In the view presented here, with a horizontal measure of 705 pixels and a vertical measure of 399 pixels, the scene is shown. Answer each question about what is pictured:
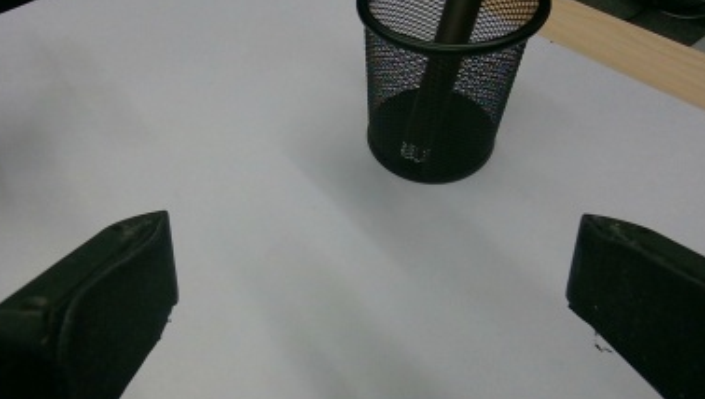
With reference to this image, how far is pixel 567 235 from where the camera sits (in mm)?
228

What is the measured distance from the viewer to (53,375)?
2.04 inches

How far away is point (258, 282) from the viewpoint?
0.731ft

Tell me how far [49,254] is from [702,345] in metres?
0.297

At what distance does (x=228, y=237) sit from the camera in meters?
0.240

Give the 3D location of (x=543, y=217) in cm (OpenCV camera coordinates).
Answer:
(10.9, 1.0, 23.6)

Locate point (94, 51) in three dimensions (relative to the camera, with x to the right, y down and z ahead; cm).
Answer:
(-23.6, -13.5, 35.9)

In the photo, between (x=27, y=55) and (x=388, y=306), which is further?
(x=27, y=55)

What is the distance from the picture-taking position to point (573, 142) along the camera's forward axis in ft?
0.872

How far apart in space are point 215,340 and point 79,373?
0.161 meters

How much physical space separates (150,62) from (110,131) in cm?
8.1

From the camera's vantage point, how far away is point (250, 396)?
190 mm

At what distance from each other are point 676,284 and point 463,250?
0.160 meters

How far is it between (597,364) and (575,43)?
276mm

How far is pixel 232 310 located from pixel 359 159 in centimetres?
12.2

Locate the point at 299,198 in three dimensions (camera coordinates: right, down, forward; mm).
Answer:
(-34, -1, 254)

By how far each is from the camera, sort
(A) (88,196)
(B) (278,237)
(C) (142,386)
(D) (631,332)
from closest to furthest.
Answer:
1. (D) (631,332)
2. (C) (142,386)
3. (B) (278,237)
4. (A) (88,196)

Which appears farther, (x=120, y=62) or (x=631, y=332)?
(x=120, y=62)

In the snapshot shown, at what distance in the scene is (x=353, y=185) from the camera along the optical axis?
0.843ft

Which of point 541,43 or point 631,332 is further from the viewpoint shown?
point 541,43

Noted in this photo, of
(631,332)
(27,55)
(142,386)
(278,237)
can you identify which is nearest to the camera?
(631,332)

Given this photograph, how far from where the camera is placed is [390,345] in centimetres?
20.0

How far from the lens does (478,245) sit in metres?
0.229
